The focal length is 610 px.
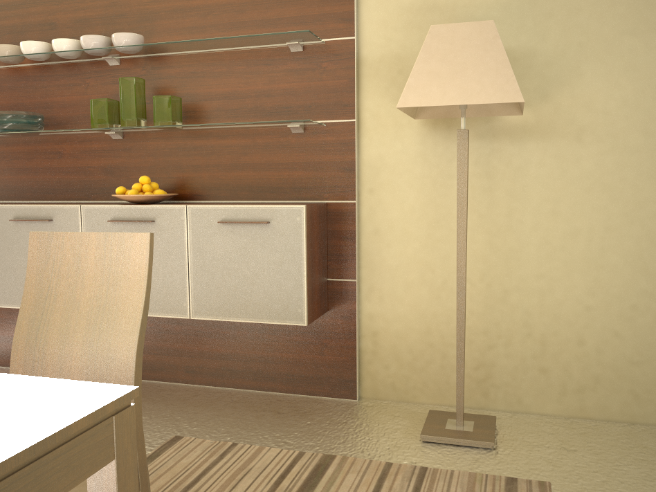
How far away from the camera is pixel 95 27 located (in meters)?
3.44

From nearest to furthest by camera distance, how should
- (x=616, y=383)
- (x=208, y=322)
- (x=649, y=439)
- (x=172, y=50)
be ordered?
(x=649, y=439) → (x=616, y=383) → (x=172, y=50) → (x=208, y=322)

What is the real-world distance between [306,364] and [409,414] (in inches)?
23.8

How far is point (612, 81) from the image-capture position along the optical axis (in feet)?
9.04

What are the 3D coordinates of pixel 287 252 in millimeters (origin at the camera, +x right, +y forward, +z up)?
(-190, 2879, -32)

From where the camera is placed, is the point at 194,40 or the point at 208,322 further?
the point at 208,322

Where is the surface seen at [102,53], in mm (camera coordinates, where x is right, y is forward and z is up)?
(-1203, 3263, 1024)

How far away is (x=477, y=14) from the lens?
114 inches

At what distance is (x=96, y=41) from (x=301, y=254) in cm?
159

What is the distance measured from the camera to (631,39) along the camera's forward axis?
8.91 ft

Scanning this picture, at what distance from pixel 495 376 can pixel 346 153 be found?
4.38ft

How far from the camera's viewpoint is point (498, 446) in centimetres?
265

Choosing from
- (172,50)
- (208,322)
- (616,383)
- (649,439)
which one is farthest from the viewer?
(208,322)

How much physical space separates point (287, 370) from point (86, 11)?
2.30m

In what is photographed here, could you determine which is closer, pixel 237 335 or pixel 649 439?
pixel 649 439

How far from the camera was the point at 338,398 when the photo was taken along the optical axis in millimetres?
3245

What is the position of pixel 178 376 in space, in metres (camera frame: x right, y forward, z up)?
(-0.85, 3.51, -0.74)

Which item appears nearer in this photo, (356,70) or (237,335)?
(356,70)

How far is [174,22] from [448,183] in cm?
170

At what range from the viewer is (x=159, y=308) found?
10.2 feet

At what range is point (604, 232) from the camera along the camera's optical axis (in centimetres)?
283

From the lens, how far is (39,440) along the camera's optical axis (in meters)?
0.84

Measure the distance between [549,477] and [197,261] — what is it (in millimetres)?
1822
